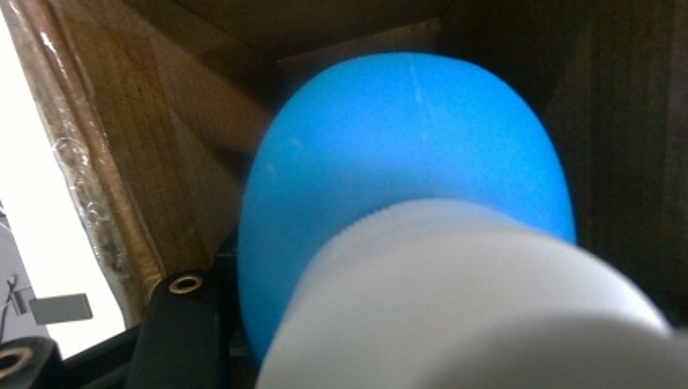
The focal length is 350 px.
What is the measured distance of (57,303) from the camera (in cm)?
26.4

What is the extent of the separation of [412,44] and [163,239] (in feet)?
0.588

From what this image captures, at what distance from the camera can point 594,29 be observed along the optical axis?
73mm

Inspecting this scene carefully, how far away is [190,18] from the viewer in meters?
0.093

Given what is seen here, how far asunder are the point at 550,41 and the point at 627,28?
0.082ft

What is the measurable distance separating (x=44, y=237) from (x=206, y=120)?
245 mm

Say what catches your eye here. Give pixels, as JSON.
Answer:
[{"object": "white ribbed cap", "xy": [471, 300]}, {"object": "blue bottle", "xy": [406, 170]}]

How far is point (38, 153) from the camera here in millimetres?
238

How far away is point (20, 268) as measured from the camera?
10.50 inches

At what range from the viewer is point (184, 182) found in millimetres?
79

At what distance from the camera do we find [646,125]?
0.064m

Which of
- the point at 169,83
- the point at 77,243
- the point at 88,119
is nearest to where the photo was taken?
the point at 88,119

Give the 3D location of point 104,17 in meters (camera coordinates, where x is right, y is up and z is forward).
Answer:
(-0.042, 0.031, 0.061)

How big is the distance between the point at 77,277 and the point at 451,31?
0.301 metres

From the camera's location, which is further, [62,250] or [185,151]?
[62,250]

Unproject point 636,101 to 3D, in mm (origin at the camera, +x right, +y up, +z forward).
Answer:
(55, 18, 66)

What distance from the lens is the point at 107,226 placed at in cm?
5.8

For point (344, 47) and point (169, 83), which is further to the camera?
point (344, 47)
